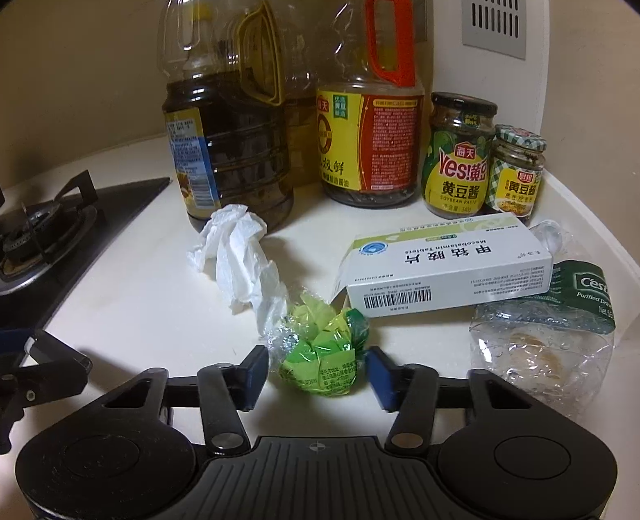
[INFO] the spot at pixel (523,334) z-depth: 5 inches
[INFO] the spot at pixel (82,270) or the spot at pixel (447,504) in front: the spot at pixel (447,504)
[INFO] viewer distance to the spot at pixel (321,381): 5 inches
[INFO] the spot at pixel (166,196) camera depth: 15 inches
[INFO] camera-nearest of the spot at pixel (415,423) and the spot at pixel (366,497): the spot at pixel (366,497)
